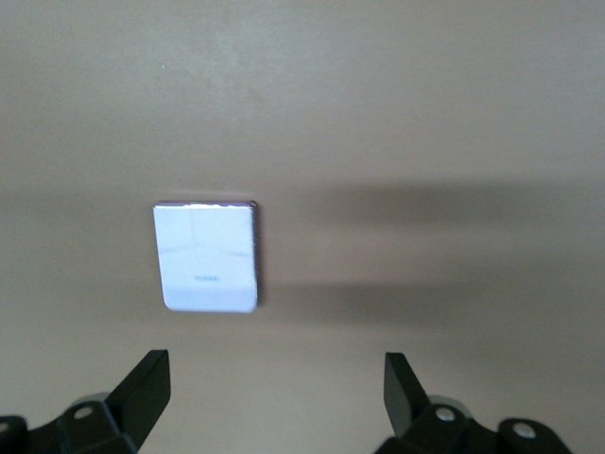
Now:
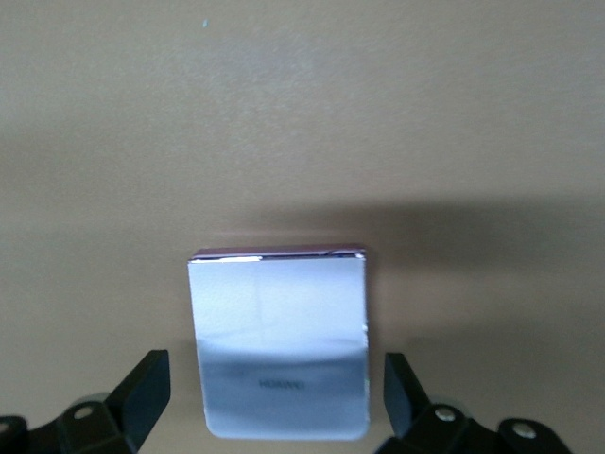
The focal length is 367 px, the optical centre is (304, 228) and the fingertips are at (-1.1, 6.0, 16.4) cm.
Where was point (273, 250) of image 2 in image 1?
[207, 202]
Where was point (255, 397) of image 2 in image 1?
[192, 285]
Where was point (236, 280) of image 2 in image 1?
[181, 219]
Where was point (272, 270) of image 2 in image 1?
[200, 215]
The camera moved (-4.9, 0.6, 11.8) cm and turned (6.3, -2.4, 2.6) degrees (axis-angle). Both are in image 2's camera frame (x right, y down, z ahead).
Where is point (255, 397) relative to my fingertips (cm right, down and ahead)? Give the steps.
Same point in image 1: (192, 285)
Lens distortion: small
Without the rotation = (192, 285) rotated by (-6.3, 2.4, -2.6) degrees = (210, 331)
Parallax in y = 331 - 397 = -66 px
Pixels from centre = 331 - 228 = 103 px
Depth = (focal length · move down - pixels from centre · move ahead) / parallax = (367 · 0.6 - 103 · 11.8) / (-66) = (220.2 - 1215.4) / (-66) = -995.2 / (-66) = 15.1 cm
Right of the camera = (x - centre x) · depth / focal length = (255 - 304) · 15.1 / 367 = -2.0 cm
Down from the camera = (y - centre y) · depth / focal length = (397 - 228) · 15.1 / 367 = 7.0 cm
Offset = (right, down, depth) - fingertips = (-2.0, 7.0, 15.1) - (-1.1, 6.0, 16.4) = (-0.9, 1.0, -1.3) cm
Would closing now pinch that exact spot? yes
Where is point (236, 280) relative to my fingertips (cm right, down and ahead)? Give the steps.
Same point in image 1: (181, 219)
Lens distortion: small
Without the rotation = (181, 219) rotated by (-6.3, 2.4, -2.6) degrees = (198, 264)
Parallax in x = 198 - 236 = -38 px
Pixels from centre = 198 - 304 = -106 px
Depth = (focal length · move right - pixels from centre · move ahead) / parallax = (367 · (-4.9) - (-106) · 11.8) / (-38) = (-1798.3 - (-1250.8)) / (-38) = -547.5 / (-38) = 14.4 cm
Right of the camera = (x - centre x) · depth / focal length = (236 - 304) · 14.4 / 367 = -2.7 cm
Down from the camera = (y - centre y) · depth / focal length = (280 - 228) · 14.4 / 367 = 2.0 cm
Offset = (right, down, depth) - fingertips = (-2.7, 2.0, 14.4) - (-1.1, 6.0, 16.4) = (-1.6, -4.0, -2.0) cm
Would closing now pinch that exact spot? no
